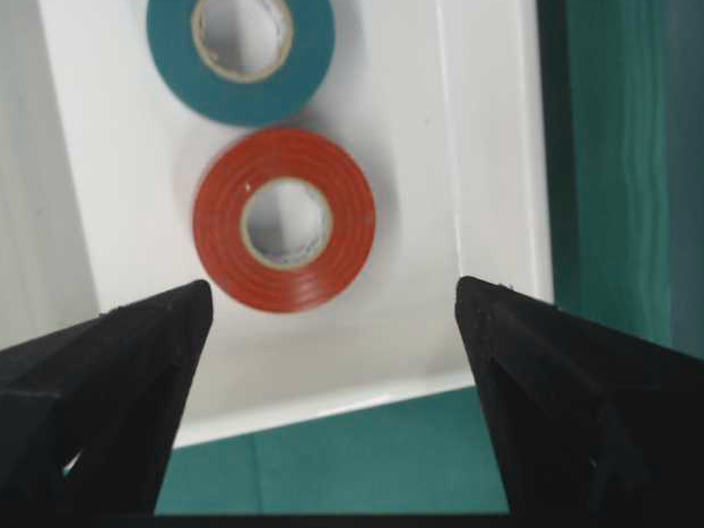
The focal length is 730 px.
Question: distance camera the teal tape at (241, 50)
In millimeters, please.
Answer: Approx. 287 millimeters.

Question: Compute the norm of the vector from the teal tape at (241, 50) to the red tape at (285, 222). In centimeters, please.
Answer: Approx. 7.0 centimeters.

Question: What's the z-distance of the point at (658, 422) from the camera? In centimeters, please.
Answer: Approx. 8.1 centimeters.

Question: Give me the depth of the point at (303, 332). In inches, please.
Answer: Approx. 12.7 inches.

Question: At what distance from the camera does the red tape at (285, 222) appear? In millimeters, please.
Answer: Approx. 305 millimeters.

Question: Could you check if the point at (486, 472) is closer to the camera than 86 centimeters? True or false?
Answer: True.

